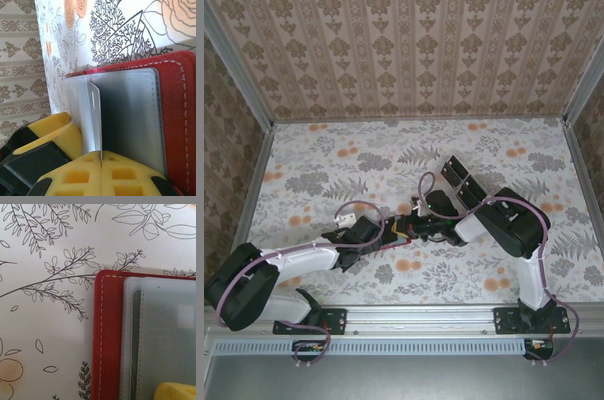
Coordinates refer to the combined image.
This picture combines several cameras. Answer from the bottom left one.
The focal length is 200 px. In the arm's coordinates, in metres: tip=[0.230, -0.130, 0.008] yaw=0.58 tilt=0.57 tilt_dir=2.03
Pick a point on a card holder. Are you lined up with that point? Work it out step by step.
Card holder: at (108, 349)
Spot straight below the gripper: (72, 390)
Offset right in the image ≈ 0.017 m
Offset up in the image ≈ 0.020 m
Image right, in the arm's axes = (cos(yaw), sin(yaw)) = (cos(0.58), sin(0.58)) = (0.836, 0.548)
Image up, in the arm's axes = (-sin(yaw), cos(yaw)) = (-0.548, 0.836)
Move = offset right × image right + offset up × image up = 0.017 × (0.836, 0.548) + 0.020 × (-0.548, 0.836) = (0.003, 0.026) m
New position = tip + move = (0.230, -0.130) + (0.003, 0.026) = (0.233, -0.104) m
Length of the move = √(0.003² + 0.026²) = 0.026 m
Lined up (within 0.02 m)? 0.026 ≥ 0.02, so no
